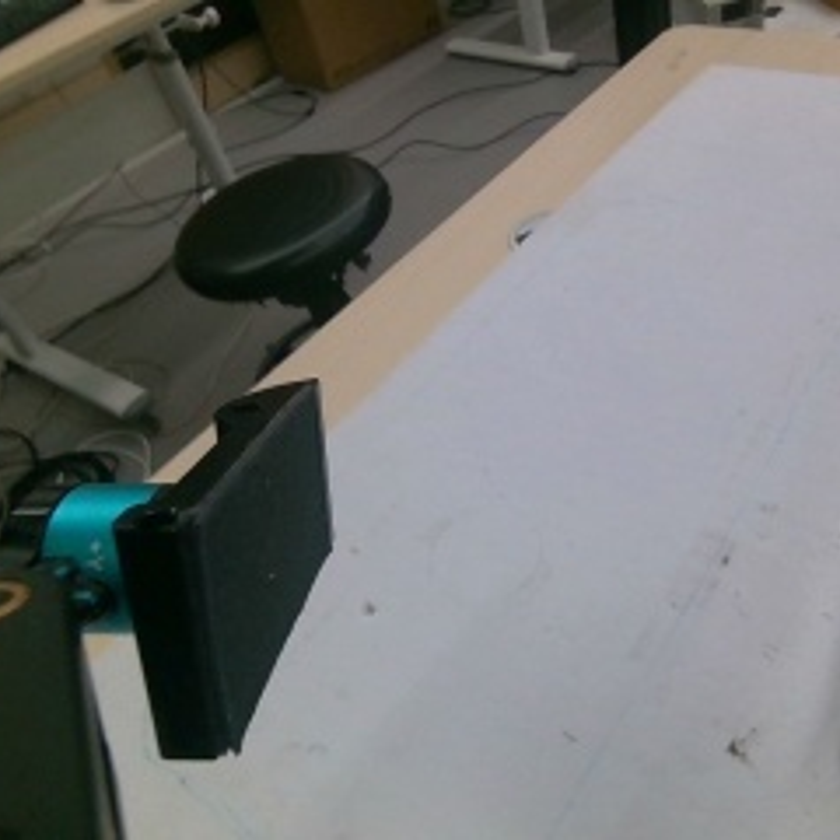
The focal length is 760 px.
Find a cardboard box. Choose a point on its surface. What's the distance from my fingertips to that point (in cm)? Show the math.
Where the fingertips would meet: at (586, 469), depth ≈ 11.4 cm
Cardboard box: at (334, 40), depth ≈ 240.8 cm
Ahead = object depth − fingertip depth = 240.8 − 11.4 = 229.4 cm
Right of the fingertips ≈ -60.8 cm
Down from the fingertips ≈ -121.6 cm
Straight-line distance = √(ahead² + right² + down²) = √(229.4² + (-60.8)² + (-121.6)²) = 266.7 cm
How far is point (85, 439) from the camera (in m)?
1.489
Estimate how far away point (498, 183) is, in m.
0.580
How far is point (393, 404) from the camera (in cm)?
40.8
